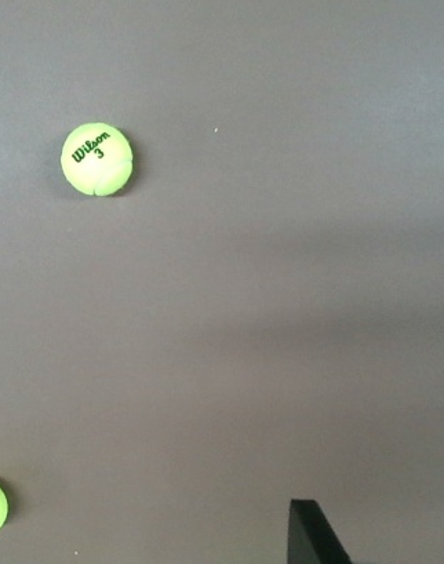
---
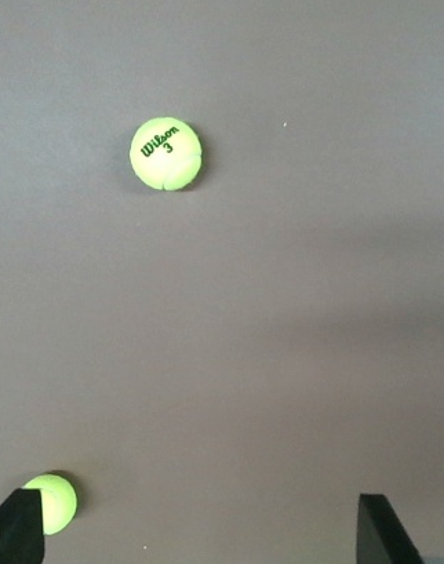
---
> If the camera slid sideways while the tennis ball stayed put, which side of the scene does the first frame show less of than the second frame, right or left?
left
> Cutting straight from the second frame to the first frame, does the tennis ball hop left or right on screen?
left
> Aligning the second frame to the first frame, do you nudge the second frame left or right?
left
